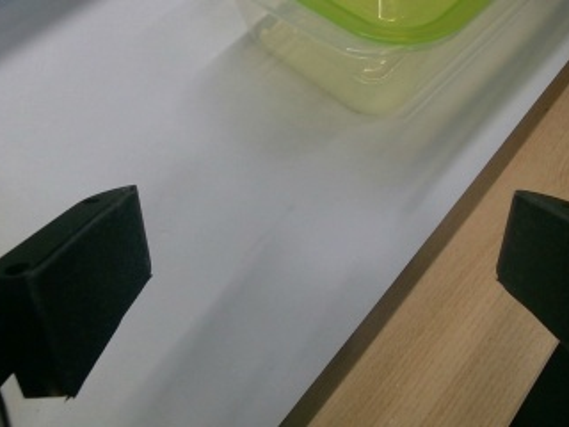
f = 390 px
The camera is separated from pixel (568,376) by 12.6 cm.
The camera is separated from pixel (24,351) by 6.4 cm.
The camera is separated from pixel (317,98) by 16.8 cm.
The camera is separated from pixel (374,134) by 15.8 cm.
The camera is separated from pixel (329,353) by 12.2 cm.
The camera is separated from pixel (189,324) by 12.9 cm.
